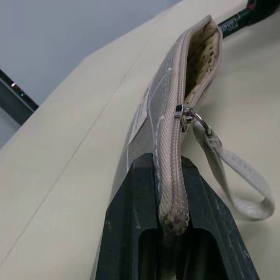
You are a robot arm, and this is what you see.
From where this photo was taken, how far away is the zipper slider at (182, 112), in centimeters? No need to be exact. Approximately 9 cm.
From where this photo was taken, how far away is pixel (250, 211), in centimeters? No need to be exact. Approximately 12 cm.
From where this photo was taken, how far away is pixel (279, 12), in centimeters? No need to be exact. Approximately 27 cm.
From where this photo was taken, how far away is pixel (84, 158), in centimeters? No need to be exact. Approximately 29 cm.
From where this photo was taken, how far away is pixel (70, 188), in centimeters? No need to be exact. Approximately 26 cm.
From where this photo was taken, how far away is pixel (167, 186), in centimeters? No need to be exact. Approximately 7 cm.
